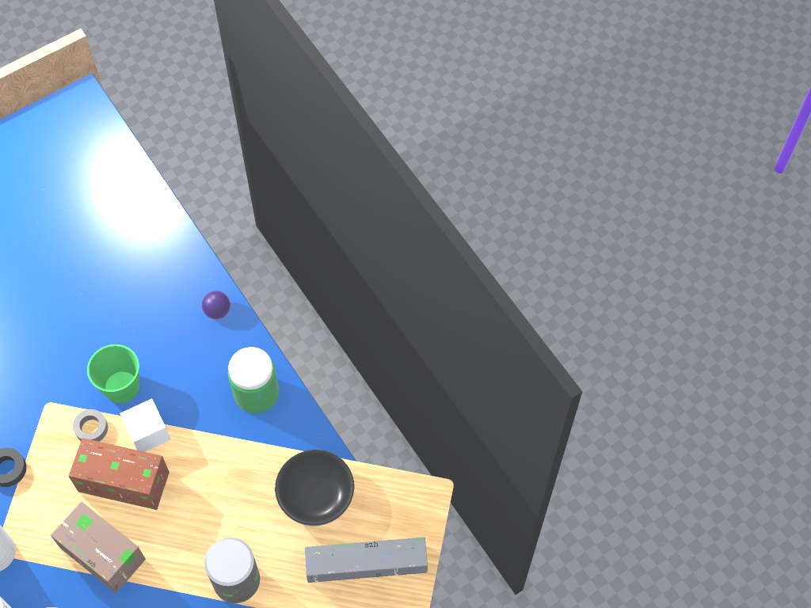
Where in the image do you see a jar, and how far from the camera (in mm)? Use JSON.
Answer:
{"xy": [253, 380], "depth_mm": 2208}

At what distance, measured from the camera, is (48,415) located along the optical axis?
230.1 centimetres

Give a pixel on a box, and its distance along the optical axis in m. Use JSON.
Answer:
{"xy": [119, 473], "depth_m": 2.175}

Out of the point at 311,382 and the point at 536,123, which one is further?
the point at 536,123

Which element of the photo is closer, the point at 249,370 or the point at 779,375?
the point at 249,370

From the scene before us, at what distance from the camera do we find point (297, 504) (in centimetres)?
222.9

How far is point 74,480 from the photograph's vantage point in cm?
218.4

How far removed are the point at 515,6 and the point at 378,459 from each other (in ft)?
4.41

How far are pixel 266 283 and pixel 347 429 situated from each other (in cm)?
43.0

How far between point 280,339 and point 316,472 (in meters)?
1.10

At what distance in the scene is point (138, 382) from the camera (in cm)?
230.1

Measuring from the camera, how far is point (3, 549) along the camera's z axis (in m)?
2.14

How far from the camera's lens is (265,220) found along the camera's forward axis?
332.5 centimetres

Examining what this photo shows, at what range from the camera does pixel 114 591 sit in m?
2.16

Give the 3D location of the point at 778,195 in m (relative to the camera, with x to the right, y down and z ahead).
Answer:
(0.939, -0.274, 3.506)

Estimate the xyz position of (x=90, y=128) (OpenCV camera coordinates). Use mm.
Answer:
(-576, -321, 2552)

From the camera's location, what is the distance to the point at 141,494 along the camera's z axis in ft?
7.11

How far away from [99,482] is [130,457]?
6.1 cm
